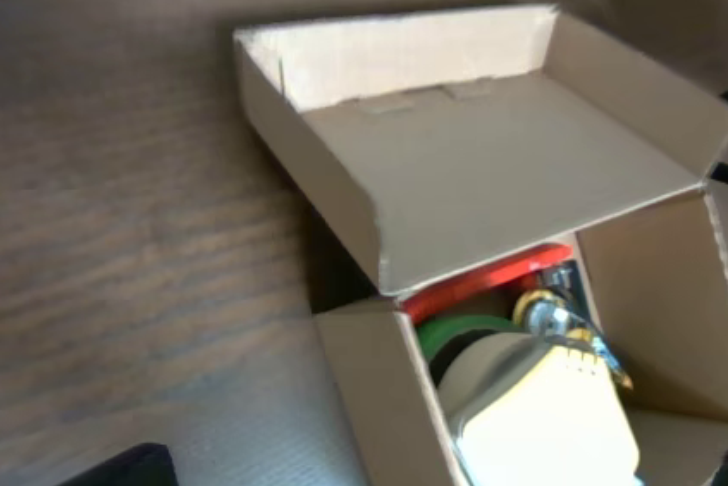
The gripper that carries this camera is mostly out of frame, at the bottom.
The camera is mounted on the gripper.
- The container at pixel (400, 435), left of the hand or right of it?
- Left.
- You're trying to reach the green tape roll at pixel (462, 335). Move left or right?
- Right.
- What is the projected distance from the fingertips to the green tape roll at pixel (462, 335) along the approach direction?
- 15.2 centimetres.
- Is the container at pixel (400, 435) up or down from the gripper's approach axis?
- Down.
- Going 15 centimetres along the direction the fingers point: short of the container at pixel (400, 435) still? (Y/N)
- N.
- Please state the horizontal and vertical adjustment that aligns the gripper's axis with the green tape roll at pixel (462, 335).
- 1.1 centimetres right, 6.5 centimetres down.
